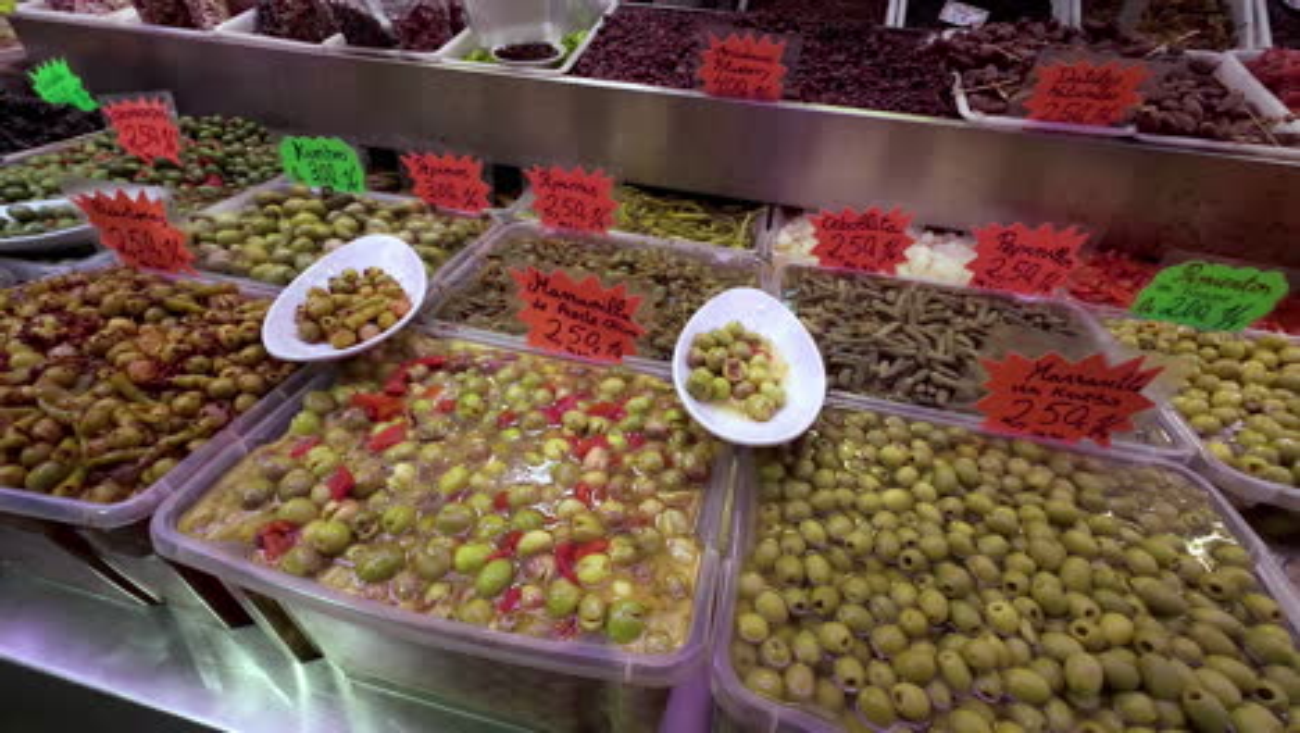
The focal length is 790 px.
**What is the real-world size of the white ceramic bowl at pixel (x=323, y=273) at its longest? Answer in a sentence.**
In the real world, the longest dimension of the white ceramic bowl at pixel (x=323, y=273) is about 17.1 cm.

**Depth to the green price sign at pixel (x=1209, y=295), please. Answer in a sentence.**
Looking through the camera, the green price sign at pixel (x=1209, y=295) is about 68.6 cm away.

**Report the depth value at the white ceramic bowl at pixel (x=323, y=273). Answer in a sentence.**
The estimated depth of the white ceramic bowl at pixel (x=323, y=273) from the camera is 75.7 cm.

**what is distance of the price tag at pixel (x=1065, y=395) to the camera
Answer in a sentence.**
The price tag at pixel (x=1065, y=395) sits 57.7 cm from the camera.

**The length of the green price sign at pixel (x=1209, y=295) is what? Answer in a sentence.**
Physically, the green price sign at pixel (x=1209, y=295) is about 13.1 cm in length.

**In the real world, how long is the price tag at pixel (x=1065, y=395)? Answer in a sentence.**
In real life, the price tag at pixel (x=1065, y=395) is about 12.9 cm long.

